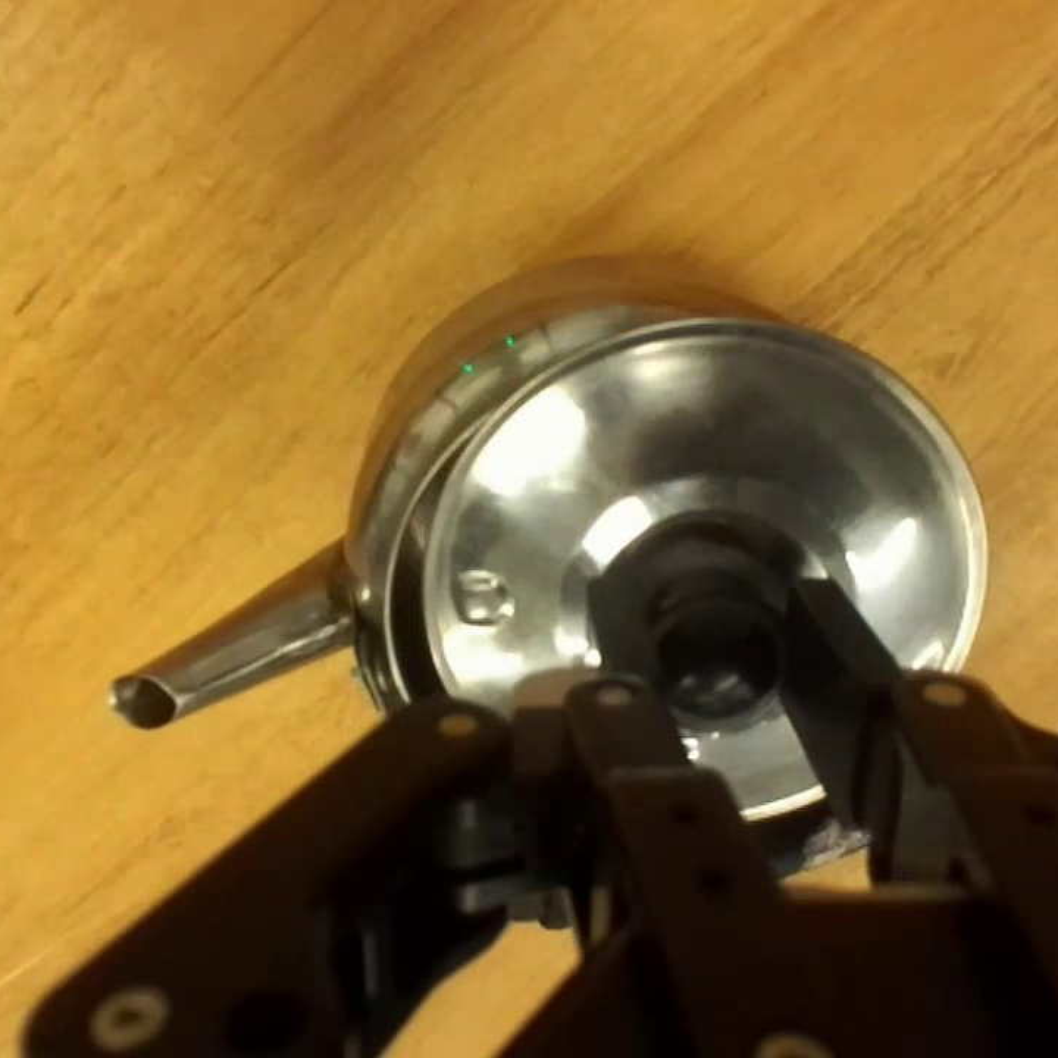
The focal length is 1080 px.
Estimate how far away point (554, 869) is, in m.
0.12
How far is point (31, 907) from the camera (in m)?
0.31
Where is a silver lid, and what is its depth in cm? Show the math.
Position in the image: (719, 413)
Endpoints: (432, 529), (971, 480)
Size in pixels = sqrt((971 - 432)**2 + (529 - 480)**2) = 541 px
True size ~ 8.8 cm
Distance = focal length * true size / size in pixels = 1080 * 8.8 / 541 = 17.6 cm
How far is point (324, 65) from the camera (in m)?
0.23
